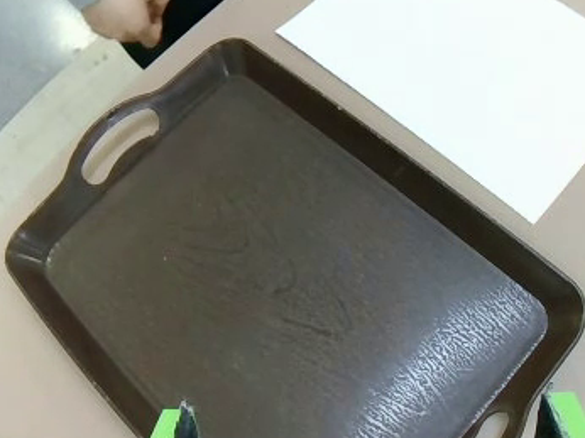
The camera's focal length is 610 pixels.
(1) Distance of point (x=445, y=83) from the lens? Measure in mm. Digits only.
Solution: 515
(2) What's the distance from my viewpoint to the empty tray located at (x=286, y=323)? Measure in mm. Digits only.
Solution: 452
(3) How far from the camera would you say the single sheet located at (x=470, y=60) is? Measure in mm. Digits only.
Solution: 521
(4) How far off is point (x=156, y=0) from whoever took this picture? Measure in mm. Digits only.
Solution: 672
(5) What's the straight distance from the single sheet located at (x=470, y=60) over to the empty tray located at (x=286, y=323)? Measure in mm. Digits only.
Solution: 285
